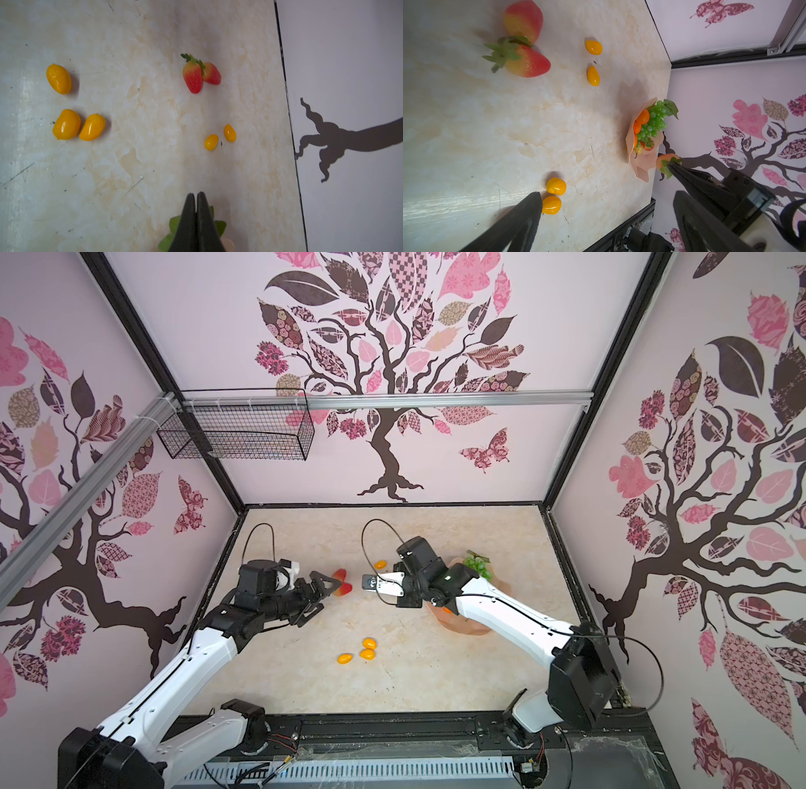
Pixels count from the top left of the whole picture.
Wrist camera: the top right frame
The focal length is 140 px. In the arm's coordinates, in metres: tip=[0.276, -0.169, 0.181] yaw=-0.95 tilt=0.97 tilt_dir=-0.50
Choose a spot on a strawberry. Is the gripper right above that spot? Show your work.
Strawberry: pixel (665, 160)
Where the gripper would land: (510, 152)
Gap right in the image ≈ 0.160 m
Gap up in the image ≈ -0.022 m
Image right, in the arm's axes = (cos(yaw), sin(yaw)) = (cos(-0.95), sin(-0.95)) = (0.582, -0.813)
Image up, in the arm's axes = (-sin(yaw), cos(yaw)) = (0.813, 0.582)
Move = gap right × image right + gap up × image up = 0.160 × (0.582, -0.813) + (-0.022) × (0.813, 0.582) = (0.075, -0.143) m
Goal = tip + move = (0.276, -0.169) + (0.075, -0.143) = (0.351, -0.312) m
Distance to move = √(0.075² + (-0.143)²) = 0.161 m
Lined up (within 0.02 m)? 0.161 ≥ 0.02, so no
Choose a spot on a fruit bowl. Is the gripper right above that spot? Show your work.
Fruit bowl: pixel (639, 169)
Where the gripper would land: (510, 152)
Gap right in the image ≈ 0.355 m
Gap up in the image ≈ -0.138 m
Image right, in the arm's axes = (cos(yaw), sin(yaw)) = (cos(-0.95), sin(-0.95)) = (0.582, -0.813)
Image up, in the arm's axes = (-sin(yaw), cos(yaw)) = (0.813, 0.582)
Move = gap right × image right + gap up × image up = 0.355 × (0.582, -0.813) + (-0.138) × (0.813, 0.582) = (0.094, -0.369) m
Goal = tip + move = (0.276, -0.169) + (0.094, -0.369) = (0.370, -0.538) m
Distance to move = √(0.094² + (-0.369)²) = 0.381 m
Lined up (within 0.02 m)? 0.381 ≥ 0.02, so no
